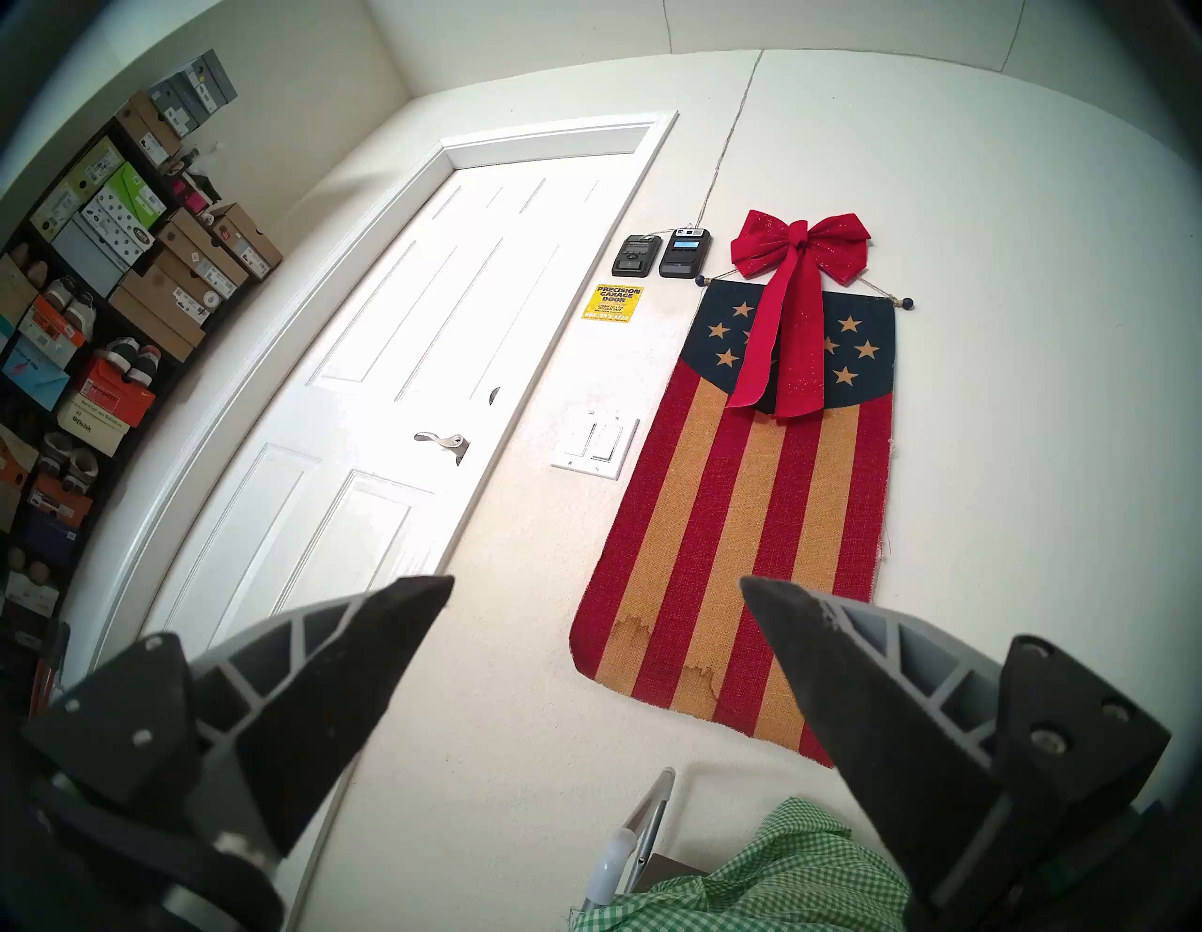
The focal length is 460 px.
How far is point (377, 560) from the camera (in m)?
0.827
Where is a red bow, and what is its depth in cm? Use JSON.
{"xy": [832, 247], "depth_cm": 79.7}
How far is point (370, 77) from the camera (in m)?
1.732
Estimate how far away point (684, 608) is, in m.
0.571
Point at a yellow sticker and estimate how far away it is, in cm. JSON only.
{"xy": [611, 302], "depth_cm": 88.7}
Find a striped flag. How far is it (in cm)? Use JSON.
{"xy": [736, 493], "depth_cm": 62.7}
